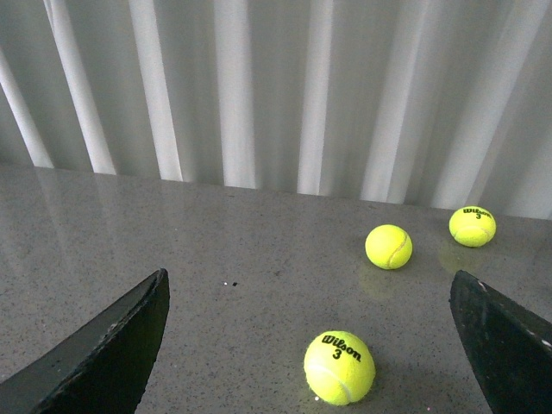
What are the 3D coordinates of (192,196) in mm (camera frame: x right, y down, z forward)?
(-167, -32, 694)

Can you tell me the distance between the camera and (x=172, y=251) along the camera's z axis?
53.7 centimetres

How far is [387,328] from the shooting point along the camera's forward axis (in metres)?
0.423

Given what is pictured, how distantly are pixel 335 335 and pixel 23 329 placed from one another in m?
0.362

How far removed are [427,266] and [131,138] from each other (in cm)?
62.4

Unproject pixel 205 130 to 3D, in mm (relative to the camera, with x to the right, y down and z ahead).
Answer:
(-140, -164, 691)

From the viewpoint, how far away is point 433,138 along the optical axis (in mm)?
627

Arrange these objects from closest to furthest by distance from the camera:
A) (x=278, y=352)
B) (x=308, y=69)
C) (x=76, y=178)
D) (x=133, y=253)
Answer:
(x=278, y=352) → (x=133, y=253) → (x=308, y=69) → (x=76, y=178)

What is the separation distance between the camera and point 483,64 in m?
0.549

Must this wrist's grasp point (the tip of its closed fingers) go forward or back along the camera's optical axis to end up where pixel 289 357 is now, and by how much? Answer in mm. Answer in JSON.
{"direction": "forward", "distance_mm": 282}

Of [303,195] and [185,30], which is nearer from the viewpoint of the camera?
[185,30]

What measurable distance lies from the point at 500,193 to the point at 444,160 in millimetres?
131

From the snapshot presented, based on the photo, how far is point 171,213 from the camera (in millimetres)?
633

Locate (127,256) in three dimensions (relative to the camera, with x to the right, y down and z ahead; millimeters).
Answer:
(-226, 68, 523)

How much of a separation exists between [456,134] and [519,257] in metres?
0.235

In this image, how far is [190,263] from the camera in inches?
20.26

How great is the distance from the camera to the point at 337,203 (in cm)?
68.9

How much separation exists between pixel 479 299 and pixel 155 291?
0.271ft

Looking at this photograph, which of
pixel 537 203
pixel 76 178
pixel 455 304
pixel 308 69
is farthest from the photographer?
pixel 76 178

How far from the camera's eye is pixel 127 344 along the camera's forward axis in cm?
7.6

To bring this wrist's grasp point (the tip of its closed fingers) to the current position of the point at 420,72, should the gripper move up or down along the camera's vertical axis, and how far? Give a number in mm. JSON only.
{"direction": "up", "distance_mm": 249}

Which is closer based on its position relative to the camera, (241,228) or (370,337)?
(370,337)

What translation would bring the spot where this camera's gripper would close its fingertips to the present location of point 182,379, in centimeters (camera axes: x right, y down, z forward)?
(-10.6, 15.3, 25.5)

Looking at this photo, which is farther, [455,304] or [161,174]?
[161,174]

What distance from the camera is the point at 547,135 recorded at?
23.23 inches

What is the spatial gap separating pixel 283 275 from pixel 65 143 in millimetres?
598

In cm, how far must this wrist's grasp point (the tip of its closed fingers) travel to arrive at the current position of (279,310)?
35.6
